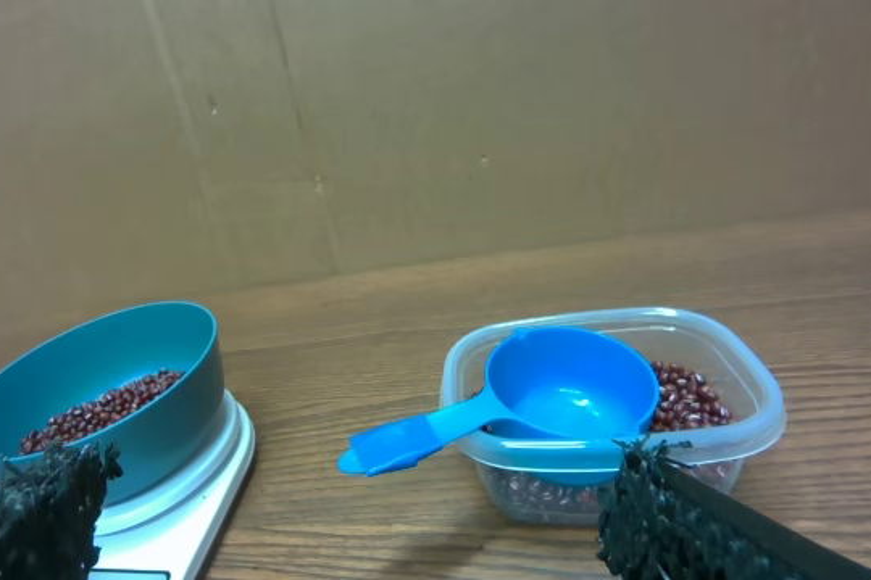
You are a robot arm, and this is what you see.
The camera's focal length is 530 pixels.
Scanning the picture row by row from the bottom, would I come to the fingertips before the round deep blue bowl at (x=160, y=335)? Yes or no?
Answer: Yes.
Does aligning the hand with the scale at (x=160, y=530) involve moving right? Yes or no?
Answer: No
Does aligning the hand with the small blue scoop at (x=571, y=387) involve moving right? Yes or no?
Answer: Yes
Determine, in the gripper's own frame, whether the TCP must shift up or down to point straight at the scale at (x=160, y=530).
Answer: To aim directly at the scale at (x=160, y=530), the end effector must shift, in its own frame, down.
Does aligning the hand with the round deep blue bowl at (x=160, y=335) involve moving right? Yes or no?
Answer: No
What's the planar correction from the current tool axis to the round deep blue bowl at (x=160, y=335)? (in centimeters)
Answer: Aligning the claw with the round deep blue bowl at (x=160, y=335) in gripper coordinates takes 16.4 cm left and 13.9 cm down.
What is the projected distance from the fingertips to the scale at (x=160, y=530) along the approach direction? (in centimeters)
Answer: Looks like 15.0 cm.
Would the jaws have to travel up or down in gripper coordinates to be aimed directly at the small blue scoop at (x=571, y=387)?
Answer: To aim directly at the small blue scoop at (x=571, y=387), the end effector must shift, in its own frame, down.
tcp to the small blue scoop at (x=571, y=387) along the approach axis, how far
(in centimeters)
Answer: The small blue scoop at (x=571, y=387) is 19.2 cm ahead.
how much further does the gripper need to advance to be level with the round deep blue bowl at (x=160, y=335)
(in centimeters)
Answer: Looks like 29.3 cm.
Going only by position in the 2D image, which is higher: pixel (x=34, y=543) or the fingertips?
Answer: The fingertips are higher in the 2D image.
